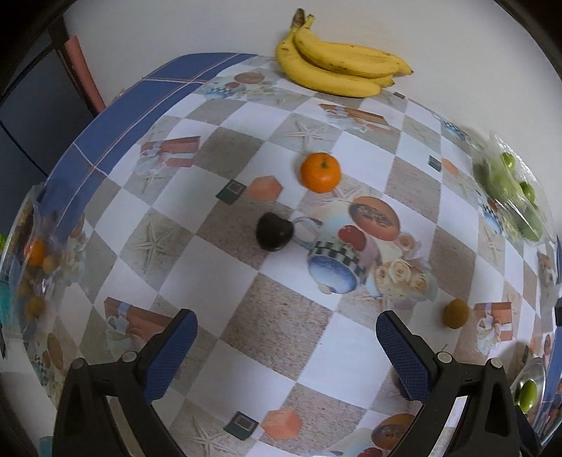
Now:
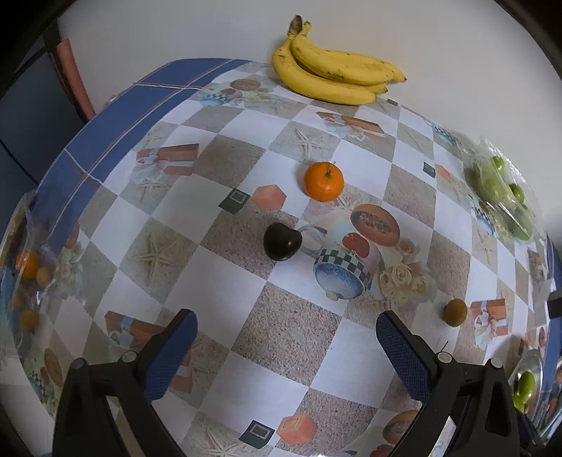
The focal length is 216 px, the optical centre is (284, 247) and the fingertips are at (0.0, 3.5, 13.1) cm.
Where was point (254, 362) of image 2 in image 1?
[242, 352]
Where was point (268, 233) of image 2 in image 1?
[261, 223]
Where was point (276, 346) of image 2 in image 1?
[264, 337]
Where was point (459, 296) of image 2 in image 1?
[462, 296]
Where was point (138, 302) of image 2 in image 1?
[135, 289]
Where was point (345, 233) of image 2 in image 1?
[342, 225]
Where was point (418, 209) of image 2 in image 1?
[421, 203]
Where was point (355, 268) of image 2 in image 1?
[350, 262]
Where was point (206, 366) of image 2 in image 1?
[194, 354]
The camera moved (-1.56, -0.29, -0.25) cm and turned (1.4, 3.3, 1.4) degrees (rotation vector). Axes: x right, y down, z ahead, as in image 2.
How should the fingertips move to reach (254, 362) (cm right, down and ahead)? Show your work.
In image 1: (242, 352)
Lens distortion: noticeable, but triangulation still works here
With the camera's turn undone = (242, 352) rotated by (-1.4, -3.3, -1.4) degrees = (231, 361)
Disparity in x = 231 − 254 = -23 px
Pixels from centre = 231 − 284 = -53 px
Depth = (focal length × move right − pixels from centre × move ahead) / disparity = (216 × (-1.56) − (-53) × (-0.25)) / (-23) = (-336.96 − 13.25) / (-23) = -350.21 / (-23) = 15.2 cm
Right of the camera ≈ -2.4 cm
Down from the camera ≈ 9.0 cm
From the fingertips = (right, down, depth) − fingertips = (-2.4, 9.0, 15.2) − (0.0, 3.5, 13.1) = (-2.4, 5.5, 2.1) cm
If I closed now, would that point be between the fingertips? no
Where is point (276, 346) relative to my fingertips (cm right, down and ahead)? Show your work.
In image 1: (264, 337)
Lens distortion: small
With the camera's turn undone = (264, 337) rotated by (-1.4, -3.3, -1.4) degrees = (253, 345)
Disparity in x = 253 − 276 = -23 px
Pixels from centre = 253 − 284 = -31 px
Depth = (focal length × move right − pixels from centre × move ahead) / disparity = (216 × (-1.56) − (-31) × (-0.25)) / (-23) = (-336.96 − 7.75) / (-23) = -344.71 / (-23) = 15.0 cm
Right of the camera ≈ -0.6 cm
Down from the camera ≈ 7.4 cm
From the fingertips = (right, down, depth) − fingertips = (-0.6, 7.4, 15.0) − (0.0, 3.5, 13.1) = (-0.6, 3.9, 1.9) cm
If I closed now, would that point be between the fingertips? no
